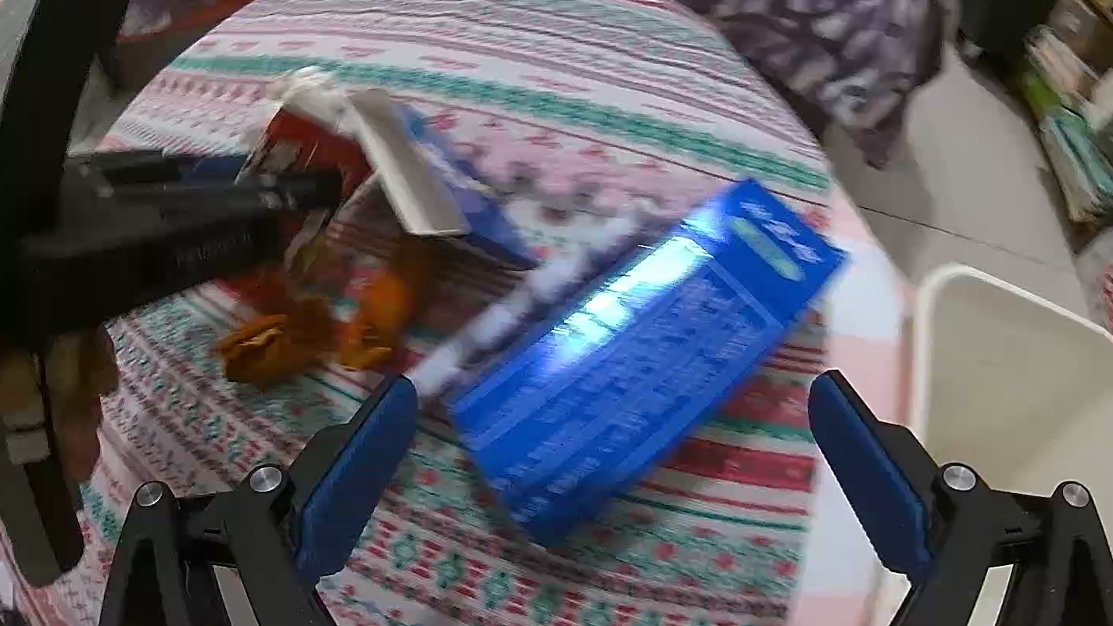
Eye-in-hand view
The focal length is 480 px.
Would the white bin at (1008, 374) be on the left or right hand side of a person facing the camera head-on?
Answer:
left
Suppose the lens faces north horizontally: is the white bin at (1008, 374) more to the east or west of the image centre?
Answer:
east
